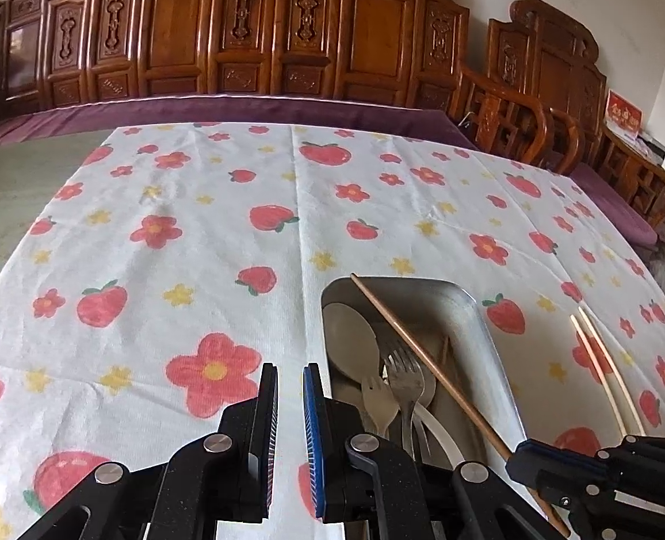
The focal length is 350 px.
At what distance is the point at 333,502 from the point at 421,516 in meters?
0.020

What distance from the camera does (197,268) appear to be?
30.8cm

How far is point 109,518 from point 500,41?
157.0cm

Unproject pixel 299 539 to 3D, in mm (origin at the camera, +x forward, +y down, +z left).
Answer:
(163, 157, 14)

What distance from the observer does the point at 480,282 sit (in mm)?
358

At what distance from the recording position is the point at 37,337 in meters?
0.218

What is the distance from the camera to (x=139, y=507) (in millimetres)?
57

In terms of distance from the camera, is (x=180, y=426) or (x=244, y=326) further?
(x=244, y=326)

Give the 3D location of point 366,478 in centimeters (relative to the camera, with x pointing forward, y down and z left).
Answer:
(7.2, 4.8, -0.9)

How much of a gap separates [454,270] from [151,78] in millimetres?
1210

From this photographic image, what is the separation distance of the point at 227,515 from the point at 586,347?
0.397 m

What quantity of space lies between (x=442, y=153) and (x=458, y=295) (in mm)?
430

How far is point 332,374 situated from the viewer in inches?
9.00

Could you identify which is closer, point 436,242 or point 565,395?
point 565,395

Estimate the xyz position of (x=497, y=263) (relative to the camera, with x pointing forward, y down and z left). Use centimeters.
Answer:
(38.9, -0.9, -19.7)

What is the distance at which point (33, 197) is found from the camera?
1.174ft

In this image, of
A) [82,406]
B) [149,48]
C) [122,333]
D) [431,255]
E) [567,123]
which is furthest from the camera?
[149,48]

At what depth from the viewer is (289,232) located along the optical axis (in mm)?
366

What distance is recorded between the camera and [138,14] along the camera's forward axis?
875mm

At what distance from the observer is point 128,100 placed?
3.202ft

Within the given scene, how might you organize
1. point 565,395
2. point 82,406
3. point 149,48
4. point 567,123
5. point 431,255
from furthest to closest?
point 149,48 > point 567,123 > point 431,255 > point 565,395 > point 82,406

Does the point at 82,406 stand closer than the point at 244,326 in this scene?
Yes

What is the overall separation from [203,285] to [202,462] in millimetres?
243
